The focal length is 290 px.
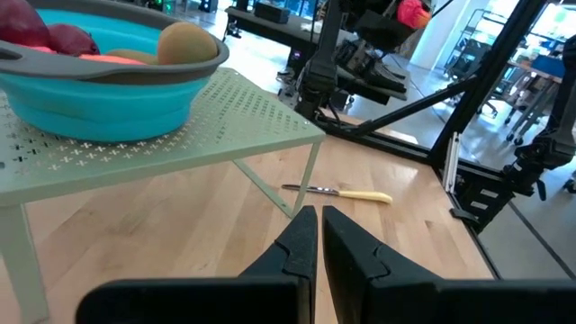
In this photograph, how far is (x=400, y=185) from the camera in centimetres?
63.2

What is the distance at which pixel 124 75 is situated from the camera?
18.0cm

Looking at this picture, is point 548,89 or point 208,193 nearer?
point 208,193

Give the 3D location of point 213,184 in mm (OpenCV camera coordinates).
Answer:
(-122, 32, 466)

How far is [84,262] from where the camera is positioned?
30.6cm

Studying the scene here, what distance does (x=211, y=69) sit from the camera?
0.23m

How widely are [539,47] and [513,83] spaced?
52.6 cm

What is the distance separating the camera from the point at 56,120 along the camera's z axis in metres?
0.20

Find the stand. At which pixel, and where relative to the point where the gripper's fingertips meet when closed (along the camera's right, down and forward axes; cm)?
(180, 143), offset (-11.1, -3.9, 15.7)

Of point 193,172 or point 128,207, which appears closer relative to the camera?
point 128,207

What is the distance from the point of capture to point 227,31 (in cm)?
126.1

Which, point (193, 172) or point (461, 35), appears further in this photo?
point (461, 35)

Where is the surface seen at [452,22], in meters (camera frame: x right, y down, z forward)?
(2.697, -2.365, 4.801)

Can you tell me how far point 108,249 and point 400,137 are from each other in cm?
77.4

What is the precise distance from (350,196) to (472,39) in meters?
5.51

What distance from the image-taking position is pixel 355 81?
1.08 m

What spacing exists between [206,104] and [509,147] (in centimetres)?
448.7

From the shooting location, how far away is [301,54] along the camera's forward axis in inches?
44.70
